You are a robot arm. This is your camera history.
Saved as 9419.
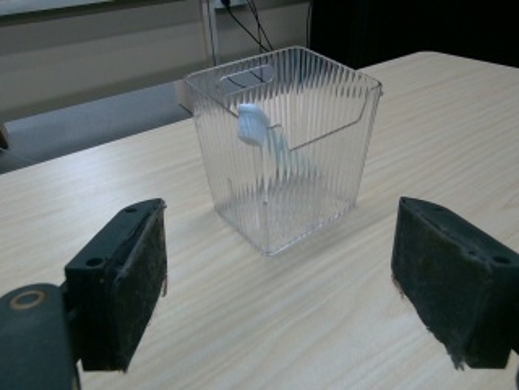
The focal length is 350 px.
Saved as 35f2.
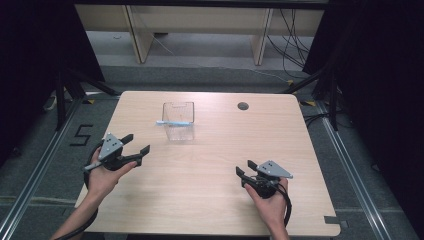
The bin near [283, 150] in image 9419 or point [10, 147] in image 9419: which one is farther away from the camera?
point [10, 147] in image 9419

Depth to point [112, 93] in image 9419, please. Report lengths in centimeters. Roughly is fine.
162 cm

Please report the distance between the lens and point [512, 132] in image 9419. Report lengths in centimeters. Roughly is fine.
39 cm

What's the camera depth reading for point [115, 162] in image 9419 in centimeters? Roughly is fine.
40 cm

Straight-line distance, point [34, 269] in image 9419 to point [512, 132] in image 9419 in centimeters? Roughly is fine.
48 cm

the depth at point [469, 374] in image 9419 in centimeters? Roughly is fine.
18 cm

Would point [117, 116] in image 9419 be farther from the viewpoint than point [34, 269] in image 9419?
yes

